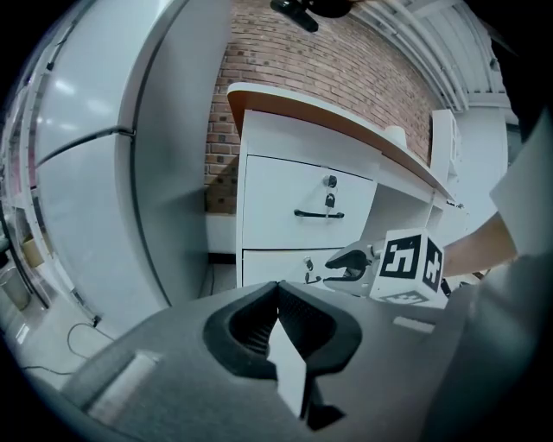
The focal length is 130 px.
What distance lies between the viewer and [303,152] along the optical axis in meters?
0.219

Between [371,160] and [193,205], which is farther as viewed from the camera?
[193,205]

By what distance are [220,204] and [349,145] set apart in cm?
70.9

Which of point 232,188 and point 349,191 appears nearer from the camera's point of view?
point 349,191

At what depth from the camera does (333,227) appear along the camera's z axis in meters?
0.277

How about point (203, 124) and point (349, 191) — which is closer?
point (349, 191)

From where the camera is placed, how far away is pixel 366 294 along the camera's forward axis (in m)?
0.156

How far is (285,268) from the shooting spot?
0.301 metres

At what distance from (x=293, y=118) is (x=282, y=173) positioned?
103mm

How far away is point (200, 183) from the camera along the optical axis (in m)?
0.583

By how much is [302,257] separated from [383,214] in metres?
0.730

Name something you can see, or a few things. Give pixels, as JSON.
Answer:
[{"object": "brick wall", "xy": [286, 61]}, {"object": "grey curved partition", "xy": [95, 173]}]

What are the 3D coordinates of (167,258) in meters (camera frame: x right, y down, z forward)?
(-0.311, 0.108, 0.296)

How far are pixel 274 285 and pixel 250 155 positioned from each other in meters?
0.196

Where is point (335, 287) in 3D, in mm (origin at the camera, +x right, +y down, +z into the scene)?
(109, 127, 217)

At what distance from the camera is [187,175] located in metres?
0.411

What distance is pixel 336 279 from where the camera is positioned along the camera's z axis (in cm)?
22.2

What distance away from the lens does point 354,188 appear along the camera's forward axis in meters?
0.257
